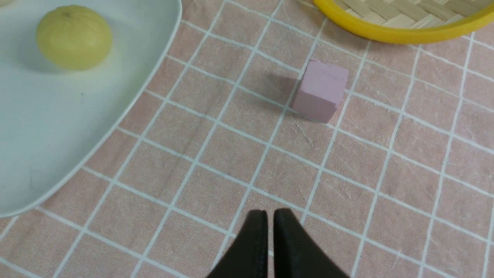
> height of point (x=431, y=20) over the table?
Its height is 3 cm.
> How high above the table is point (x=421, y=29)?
It's 3 cm up.
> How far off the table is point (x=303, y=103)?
Its height is 2 cm.
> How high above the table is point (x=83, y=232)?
Its height is 0 cm.
